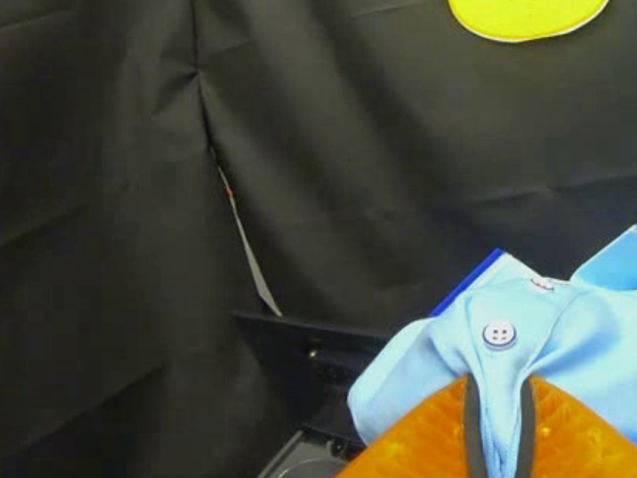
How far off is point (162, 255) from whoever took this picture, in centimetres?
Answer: Approximately 90.7 cm.
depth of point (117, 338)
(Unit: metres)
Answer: I'd say 0.861 m.
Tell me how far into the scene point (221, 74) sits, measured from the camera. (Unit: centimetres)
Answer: 90.3 cm from the camera.
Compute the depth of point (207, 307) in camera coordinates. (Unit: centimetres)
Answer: I'd say 95.7 cm.
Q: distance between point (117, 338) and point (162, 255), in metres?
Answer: I get 0.198 m.
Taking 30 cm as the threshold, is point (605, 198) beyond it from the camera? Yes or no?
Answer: yes
